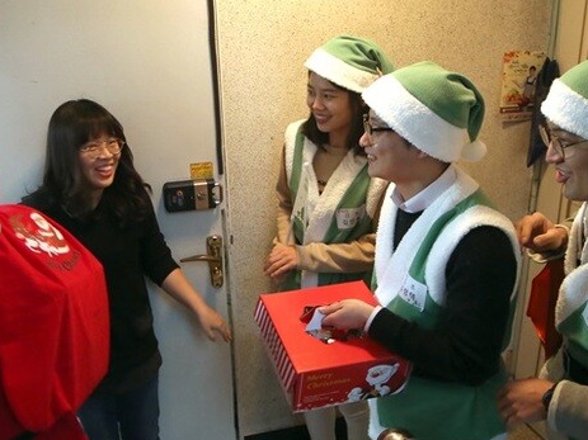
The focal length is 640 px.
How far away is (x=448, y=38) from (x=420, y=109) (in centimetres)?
106

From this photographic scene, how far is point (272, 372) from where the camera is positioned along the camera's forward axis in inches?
99.7

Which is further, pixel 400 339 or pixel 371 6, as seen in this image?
pixel 371 6

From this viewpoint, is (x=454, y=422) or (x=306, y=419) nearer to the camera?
(x=454, y=422)

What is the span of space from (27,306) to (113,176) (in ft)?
2.70

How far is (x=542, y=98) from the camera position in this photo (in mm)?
2578

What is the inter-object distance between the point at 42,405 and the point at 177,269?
3.04 ft

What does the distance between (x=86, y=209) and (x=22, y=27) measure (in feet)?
1.90

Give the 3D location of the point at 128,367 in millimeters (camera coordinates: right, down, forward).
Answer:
(-537, 478, 2013)

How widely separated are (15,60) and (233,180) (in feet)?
2.61

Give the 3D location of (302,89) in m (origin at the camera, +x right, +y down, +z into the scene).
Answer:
(0.03, -0.45, 2.27)

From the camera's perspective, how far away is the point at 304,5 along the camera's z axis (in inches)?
86.8

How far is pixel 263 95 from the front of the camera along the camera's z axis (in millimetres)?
2241

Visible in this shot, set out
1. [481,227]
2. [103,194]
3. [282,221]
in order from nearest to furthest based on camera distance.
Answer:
[481,227] < [103,194] < [282,221]

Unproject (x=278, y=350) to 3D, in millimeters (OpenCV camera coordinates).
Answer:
(-41, 333, 1601)

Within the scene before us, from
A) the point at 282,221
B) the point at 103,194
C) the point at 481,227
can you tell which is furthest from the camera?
the point at 282,221

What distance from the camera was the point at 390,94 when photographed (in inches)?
60.0

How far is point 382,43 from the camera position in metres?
2.34

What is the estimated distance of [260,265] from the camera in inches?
94.4

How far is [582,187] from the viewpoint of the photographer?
4.32ft

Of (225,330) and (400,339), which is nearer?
(400,339)

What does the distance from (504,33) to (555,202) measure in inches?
26.4

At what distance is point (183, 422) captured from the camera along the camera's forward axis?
234 cm
